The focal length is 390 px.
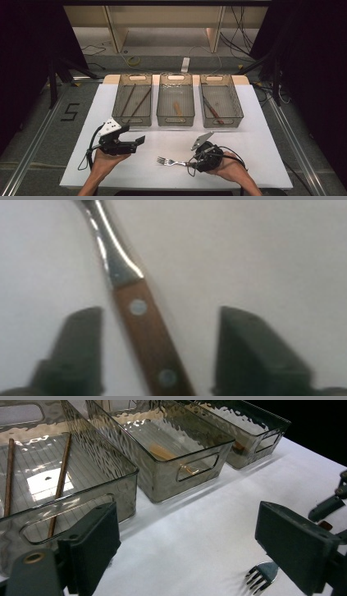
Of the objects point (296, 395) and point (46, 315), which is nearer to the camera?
point (296, 395)

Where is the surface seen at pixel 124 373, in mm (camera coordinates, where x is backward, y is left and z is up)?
(-142, 18, -29)

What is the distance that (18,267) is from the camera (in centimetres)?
14.8

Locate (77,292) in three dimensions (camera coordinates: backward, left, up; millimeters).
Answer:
(-147, 38, 2)

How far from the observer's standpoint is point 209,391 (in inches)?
5.62

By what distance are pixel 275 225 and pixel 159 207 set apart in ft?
0.150

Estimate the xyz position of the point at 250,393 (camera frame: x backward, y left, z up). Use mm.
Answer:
(-84, -16, -20)

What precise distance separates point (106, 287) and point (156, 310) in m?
0.022

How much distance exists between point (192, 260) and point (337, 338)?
0.061m

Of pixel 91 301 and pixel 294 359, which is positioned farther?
pixel 91 301

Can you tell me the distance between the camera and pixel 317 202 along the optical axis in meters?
0.162

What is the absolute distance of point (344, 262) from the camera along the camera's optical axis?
15.7cm

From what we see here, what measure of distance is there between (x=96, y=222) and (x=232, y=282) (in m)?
0.059

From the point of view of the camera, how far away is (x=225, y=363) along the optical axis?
0.099m

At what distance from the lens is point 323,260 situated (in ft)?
0.514

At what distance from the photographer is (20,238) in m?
0.151

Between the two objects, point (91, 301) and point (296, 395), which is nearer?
point (296, 395)

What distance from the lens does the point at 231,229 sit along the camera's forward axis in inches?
6.18

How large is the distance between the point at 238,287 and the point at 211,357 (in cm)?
2.9

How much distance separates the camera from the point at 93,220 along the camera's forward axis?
154mm
